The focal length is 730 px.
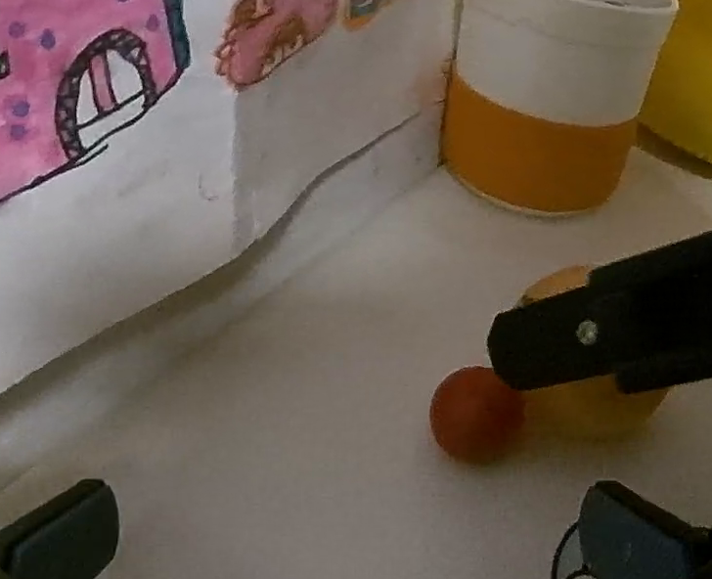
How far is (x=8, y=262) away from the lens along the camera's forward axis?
133mm

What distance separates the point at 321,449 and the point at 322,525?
0.02 meters

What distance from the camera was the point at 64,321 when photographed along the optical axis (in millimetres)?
149

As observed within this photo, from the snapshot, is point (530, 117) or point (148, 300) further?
point (530, 117)

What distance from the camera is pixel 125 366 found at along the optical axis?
188mm

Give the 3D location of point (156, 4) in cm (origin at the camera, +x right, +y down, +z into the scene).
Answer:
(-4.0, -5.8, 13.6)

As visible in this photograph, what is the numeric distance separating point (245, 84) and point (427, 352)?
0.10 m

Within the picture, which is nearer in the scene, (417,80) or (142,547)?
(142,547)

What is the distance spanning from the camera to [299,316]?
0.22 m

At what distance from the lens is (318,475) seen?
17.8 cm

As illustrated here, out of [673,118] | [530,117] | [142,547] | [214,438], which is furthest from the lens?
[673,118]

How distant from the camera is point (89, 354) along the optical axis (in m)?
0.18

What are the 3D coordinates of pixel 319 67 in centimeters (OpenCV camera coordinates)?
(-1.0, -6.2, 19.6)

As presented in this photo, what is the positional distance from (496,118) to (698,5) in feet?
0.34

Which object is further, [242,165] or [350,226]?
[350,226]

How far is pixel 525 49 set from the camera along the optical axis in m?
0.24

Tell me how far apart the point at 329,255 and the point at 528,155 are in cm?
8.5

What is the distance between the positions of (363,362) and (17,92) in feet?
0.41

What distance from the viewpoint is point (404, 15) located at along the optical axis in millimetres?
233

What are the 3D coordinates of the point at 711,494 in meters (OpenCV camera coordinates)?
(0.100, 0.057, 0.181)

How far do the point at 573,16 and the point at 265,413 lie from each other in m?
0.16

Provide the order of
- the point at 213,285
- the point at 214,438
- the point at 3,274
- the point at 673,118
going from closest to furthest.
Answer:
the point at 3,274 → the point at 214,438 → the point at 213,285 → the point at 673,118

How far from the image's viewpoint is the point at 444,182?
293 millimetres
